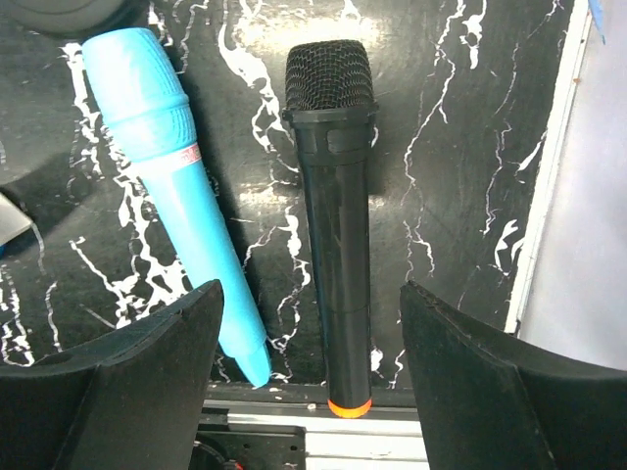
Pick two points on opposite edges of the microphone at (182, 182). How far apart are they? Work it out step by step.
Actual size: about 22.4 cm
Edges: (108, 33), (268, 354)
Apparent size = sqrt((268 - 108)^2 + (354 - 33)^2) = 359 px
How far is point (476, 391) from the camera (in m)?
0.08
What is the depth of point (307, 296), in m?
0.28
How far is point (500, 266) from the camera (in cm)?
26.0
